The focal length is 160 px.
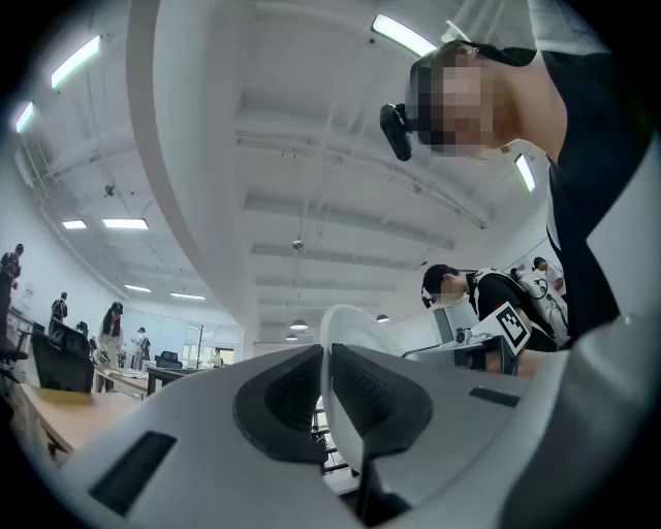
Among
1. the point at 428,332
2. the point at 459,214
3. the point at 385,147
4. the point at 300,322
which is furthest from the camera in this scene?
the point at 428,332

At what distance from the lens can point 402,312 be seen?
6640mm

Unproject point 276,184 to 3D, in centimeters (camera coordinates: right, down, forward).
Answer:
(-93.7, -147.5, 250.2)

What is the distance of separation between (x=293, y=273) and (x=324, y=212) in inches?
104.31

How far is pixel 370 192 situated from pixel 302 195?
1322 millimetres

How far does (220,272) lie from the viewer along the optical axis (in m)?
2.160

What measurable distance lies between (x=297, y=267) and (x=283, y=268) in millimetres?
481

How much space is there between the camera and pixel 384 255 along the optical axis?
4.914 m

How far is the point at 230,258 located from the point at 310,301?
447.9 cm

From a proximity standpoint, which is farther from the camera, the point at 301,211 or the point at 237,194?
the point at 301,211

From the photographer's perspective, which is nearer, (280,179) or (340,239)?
(280,179)

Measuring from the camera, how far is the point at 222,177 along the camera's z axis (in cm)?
162.2

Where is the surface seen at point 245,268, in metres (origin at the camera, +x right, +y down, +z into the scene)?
(-2.206, 0.007, 3.833)

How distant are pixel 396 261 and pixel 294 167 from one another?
14.536 feet

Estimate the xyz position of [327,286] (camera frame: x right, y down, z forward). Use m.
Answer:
(-0.056, 0.703, 5.776)

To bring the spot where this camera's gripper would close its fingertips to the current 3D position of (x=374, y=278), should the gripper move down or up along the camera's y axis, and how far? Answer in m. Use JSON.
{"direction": "down", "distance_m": 0.368}

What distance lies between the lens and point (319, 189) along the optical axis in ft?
8.884

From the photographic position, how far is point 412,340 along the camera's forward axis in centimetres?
610.2

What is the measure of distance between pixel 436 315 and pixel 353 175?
20.248 ft

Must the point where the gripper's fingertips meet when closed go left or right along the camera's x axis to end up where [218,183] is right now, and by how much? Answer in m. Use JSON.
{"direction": "left", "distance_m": 1.381}

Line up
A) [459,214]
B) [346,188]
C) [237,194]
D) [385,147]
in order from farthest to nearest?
[459,214] > [346,188] > [237,194] > [385,147]

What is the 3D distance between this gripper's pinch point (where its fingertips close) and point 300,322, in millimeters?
5081

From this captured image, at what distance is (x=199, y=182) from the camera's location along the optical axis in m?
1.170

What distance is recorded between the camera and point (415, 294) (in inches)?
239.16

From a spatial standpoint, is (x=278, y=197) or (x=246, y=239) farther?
(x=246, y=239)

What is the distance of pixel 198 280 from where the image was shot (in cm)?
469.1

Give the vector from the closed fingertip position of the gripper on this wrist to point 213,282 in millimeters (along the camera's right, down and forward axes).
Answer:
(-1789, 173, 1975)
